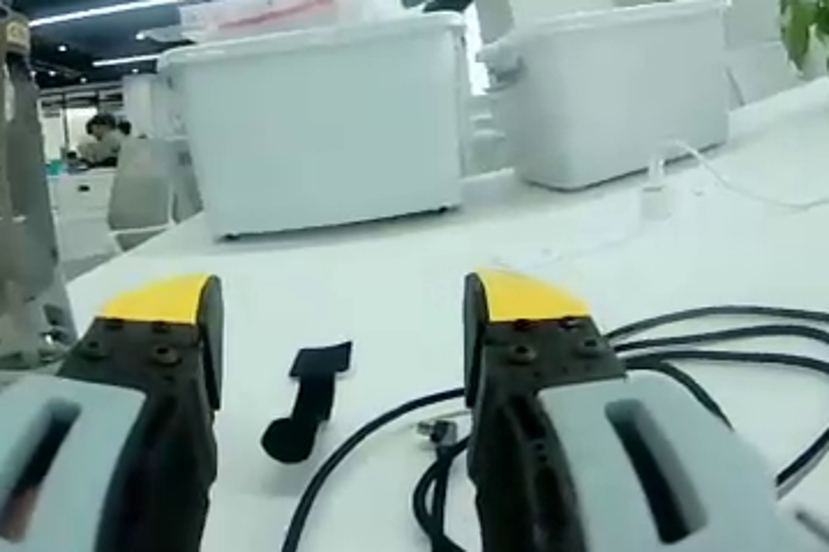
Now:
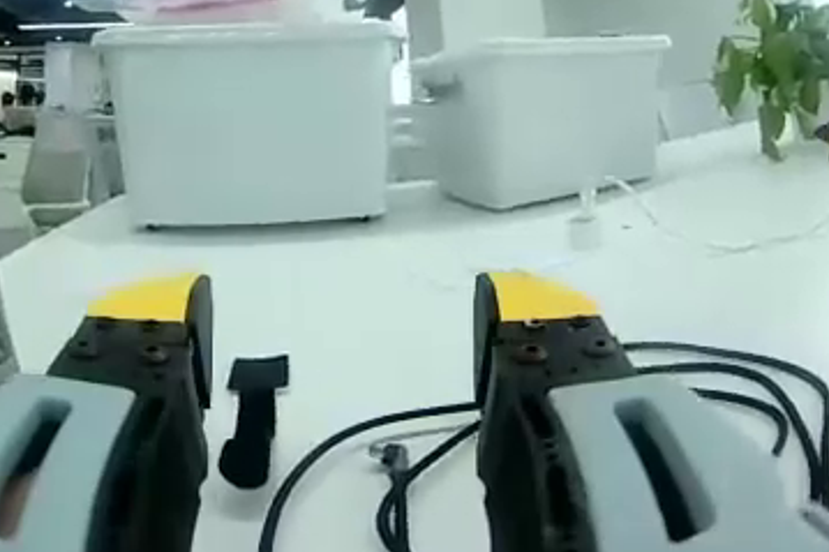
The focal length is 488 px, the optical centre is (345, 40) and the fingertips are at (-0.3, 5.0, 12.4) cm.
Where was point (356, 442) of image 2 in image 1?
[406, 420]
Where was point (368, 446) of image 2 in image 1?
[417, 424]
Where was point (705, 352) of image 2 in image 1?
[773, 313]
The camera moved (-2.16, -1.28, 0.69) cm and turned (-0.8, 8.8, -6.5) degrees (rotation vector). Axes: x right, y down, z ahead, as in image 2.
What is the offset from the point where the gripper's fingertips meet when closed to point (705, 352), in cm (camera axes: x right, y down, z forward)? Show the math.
Same point in image 1: (773, 313)
Lens distortion: too large to triangulate
Depth by eye ≈ 17.5 cm
Right of the camera ≈ 20.4 cm
Down from the camera ≈ 17.7 cm
From the fingertips = (right, down, depth) − fingertips = (20.4, 17.7, 17.5) − (-0.3, 5.0, 12.4) = (20.7, 12.7, 5.1) cm
Would closing now pinch that exact spot? no
